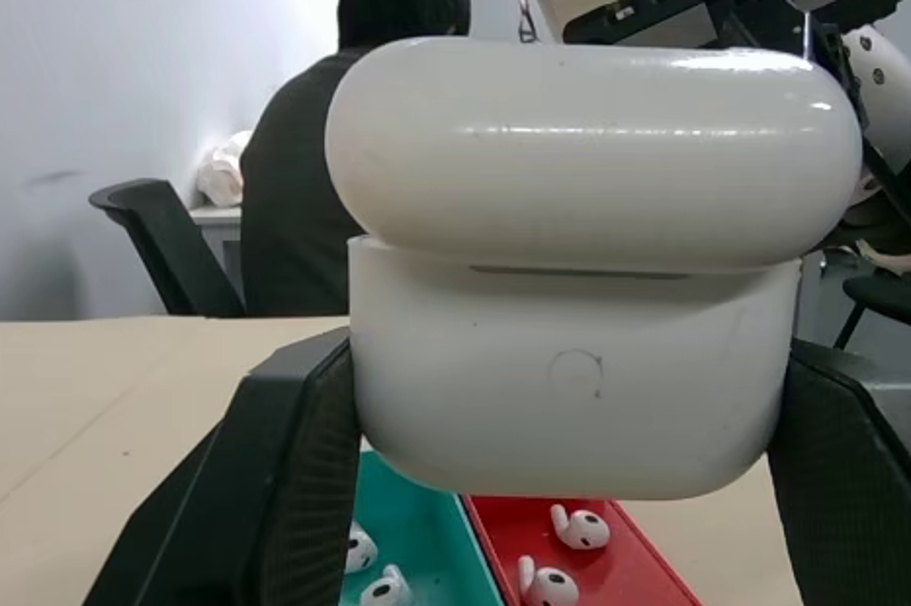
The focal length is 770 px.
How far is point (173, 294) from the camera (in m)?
0.882
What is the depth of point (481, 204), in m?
0.076
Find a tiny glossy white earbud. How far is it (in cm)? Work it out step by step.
Location: (386, 601)
Opposite edges: (360, 596), (411, 596)
Span in pixels = 411 - 360 = 51 px
Actual span ≈ 1.9 cm
Depth = focal length · actual span / span in pixels = 770 · 1.9 / 51 = 28.7 cm
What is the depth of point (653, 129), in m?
0.075
